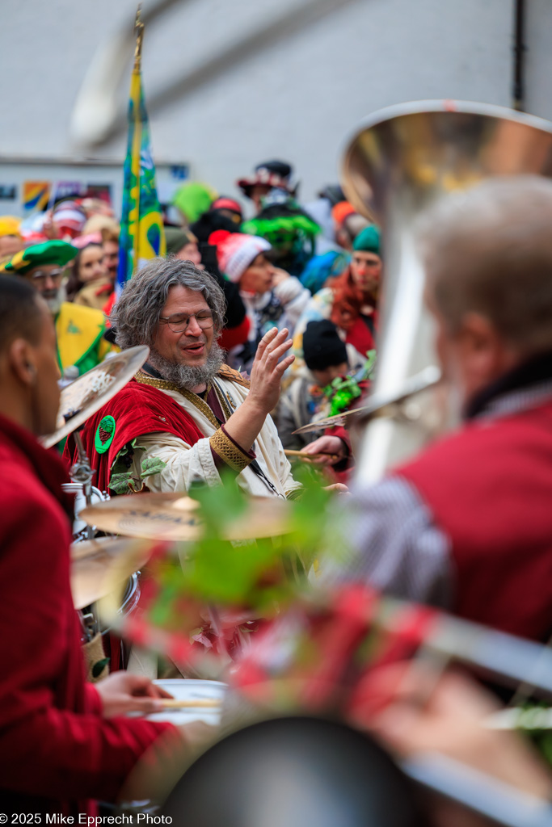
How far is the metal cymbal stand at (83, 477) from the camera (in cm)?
412.0
